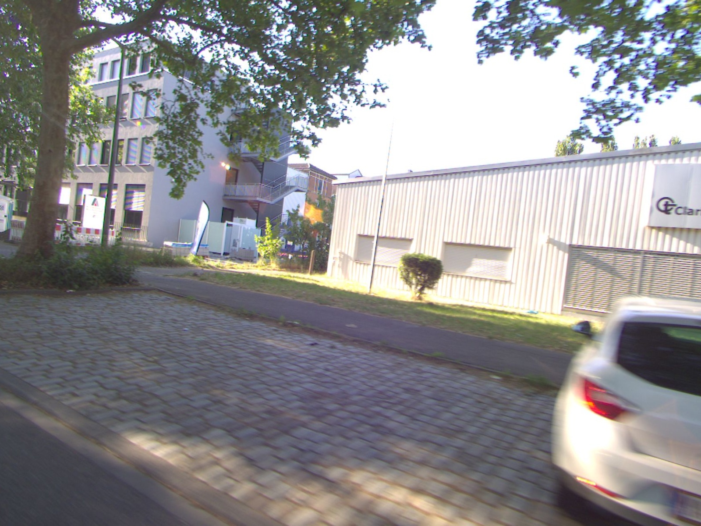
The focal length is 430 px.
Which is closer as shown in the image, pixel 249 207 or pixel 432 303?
pixel 432 303

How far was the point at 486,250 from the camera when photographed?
17.6 meters

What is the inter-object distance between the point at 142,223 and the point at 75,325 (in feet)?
88.6

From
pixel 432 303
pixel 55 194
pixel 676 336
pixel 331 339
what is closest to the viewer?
pixel 676 336

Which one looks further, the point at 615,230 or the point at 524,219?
the point at 524,219

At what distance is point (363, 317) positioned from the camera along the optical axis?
32.0 ft

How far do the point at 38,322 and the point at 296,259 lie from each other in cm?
2084

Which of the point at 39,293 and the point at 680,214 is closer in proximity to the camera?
the point at 39,293

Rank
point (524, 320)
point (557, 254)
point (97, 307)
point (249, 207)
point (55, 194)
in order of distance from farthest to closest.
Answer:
1. point (249, 207)
2. point (557, 254)
3. point (524, 320)
4. point (55, 194)
5. point (97, 307)

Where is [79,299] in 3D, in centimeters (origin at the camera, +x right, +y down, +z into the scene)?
(-542, 71, 899)

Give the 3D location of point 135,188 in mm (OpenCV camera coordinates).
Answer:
(-15477, -5145, 32361)

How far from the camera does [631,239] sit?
14664mm

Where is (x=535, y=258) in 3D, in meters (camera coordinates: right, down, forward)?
(7.17, -0.17, 16.42)

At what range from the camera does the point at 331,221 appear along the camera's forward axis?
1076 inches

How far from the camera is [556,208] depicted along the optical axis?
1609cm

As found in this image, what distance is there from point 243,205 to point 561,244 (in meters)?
28.0

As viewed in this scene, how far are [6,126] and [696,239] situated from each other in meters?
26.5

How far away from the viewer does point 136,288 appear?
10.4 m

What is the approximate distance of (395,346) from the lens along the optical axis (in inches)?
273

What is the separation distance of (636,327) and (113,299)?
30.8 feet

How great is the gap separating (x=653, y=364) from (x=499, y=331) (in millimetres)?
7477

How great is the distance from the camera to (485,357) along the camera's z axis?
6770 millimetres

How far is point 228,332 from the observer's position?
726cm
